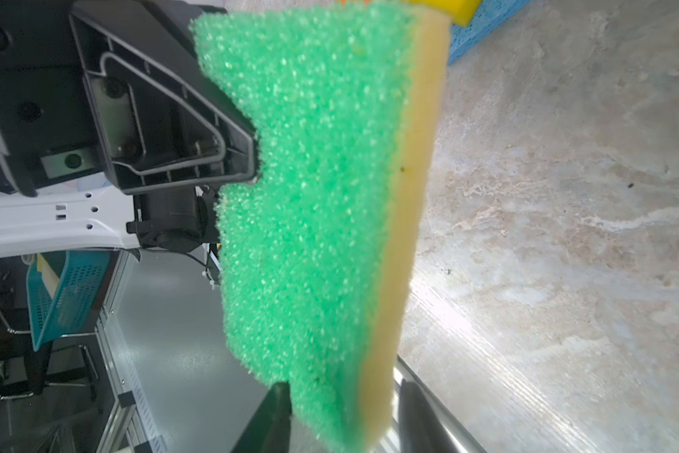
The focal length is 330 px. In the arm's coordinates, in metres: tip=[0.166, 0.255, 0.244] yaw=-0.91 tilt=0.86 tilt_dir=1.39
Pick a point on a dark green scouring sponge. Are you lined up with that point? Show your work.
Dark green scouring sponge: at (334, 77)
Spot straight below the gripper: (351, 394)
Offset right in the picture ≈ 0.019 m (measured in the arm's xy plane; from this camera angle, the point appears left of the landing spot)
Offset up in the picture ≈ 0.074 m
Picture right, in the arm's axes = (cos(yaw), sin(yaw)) = (cos(-0.91), sin(-0.91)) = (0.614, -0.790)
Picture up, in the arm's axes = (-sin(yaw), cos(yaw)) = (0.790, 0.614)
Move = offset right * picture right + offset up * picture up = 0.019 * (0.614, -0.790) + 0.074 * (0.790, 0.614) = (0.070, 0.030) m
Target = tip + move = (0.166, 0.255) + (0.070, 0.030) = (0.236, 0.285) m
Distance to move = sqrt(0.070^2 + 0.030^2) = 0.076 m
Lined up (within 0.02 m)? 0.076 >= 0.02, so no
